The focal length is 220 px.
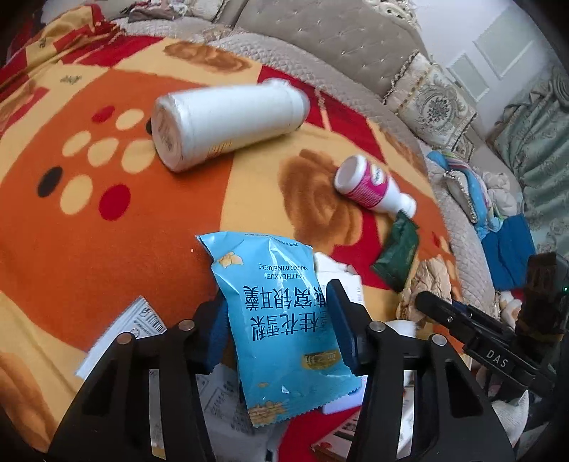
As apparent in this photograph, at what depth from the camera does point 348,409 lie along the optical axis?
12.9 cm

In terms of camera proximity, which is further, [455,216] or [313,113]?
[455,216]

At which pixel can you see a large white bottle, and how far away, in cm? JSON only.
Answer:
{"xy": [227, 120], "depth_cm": 15.0}

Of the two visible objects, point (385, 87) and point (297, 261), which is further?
point (385, 87)

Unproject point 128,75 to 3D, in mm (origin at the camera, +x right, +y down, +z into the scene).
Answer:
(-223, -228, 196)

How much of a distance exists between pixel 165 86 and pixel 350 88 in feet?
3.382

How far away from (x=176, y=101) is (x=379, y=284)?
24.4cm

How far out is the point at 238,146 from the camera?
18.4cm

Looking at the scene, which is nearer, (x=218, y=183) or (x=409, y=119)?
(x=218, y=183)

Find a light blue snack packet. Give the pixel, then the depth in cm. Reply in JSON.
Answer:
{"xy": [280, 320], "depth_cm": 10.6}

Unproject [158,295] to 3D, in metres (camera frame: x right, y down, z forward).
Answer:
(-0.079, 0.041, 0.121)

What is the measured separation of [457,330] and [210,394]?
17.4 centimetres

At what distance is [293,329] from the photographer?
107mm

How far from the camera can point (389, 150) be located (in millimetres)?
402

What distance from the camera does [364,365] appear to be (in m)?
0.065

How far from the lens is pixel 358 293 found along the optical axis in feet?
0.541

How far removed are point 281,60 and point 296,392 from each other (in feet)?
3.516

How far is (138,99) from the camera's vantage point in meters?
0.185

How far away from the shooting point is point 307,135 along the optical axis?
0.915 feet
